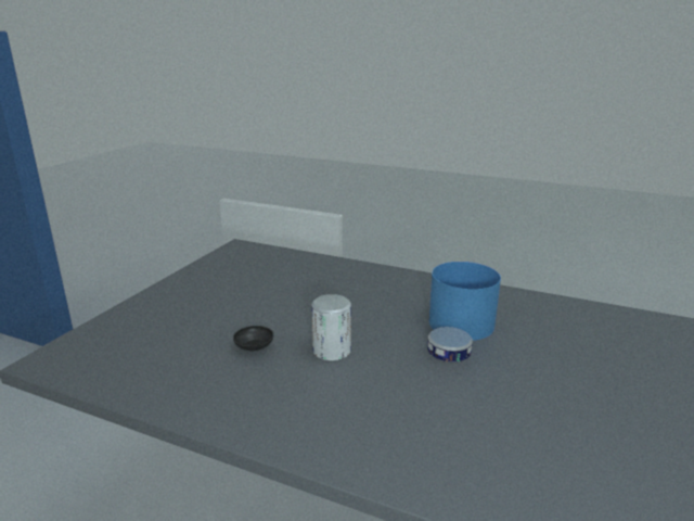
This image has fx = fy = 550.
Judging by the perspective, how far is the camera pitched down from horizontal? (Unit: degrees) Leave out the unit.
23
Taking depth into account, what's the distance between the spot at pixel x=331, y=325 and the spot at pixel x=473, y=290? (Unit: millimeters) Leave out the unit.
290
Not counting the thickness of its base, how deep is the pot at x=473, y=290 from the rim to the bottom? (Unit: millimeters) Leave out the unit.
109
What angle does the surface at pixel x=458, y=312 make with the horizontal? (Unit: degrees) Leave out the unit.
90
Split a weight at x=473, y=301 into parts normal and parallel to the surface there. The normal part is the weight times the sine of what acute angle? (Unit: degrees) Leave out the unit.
0
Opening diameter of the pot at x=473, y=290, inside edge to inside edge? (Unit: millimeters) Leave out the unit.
138
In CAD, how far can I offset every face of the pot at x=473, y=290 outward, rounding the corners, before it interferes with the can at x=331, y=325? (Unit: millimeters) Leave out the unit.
192
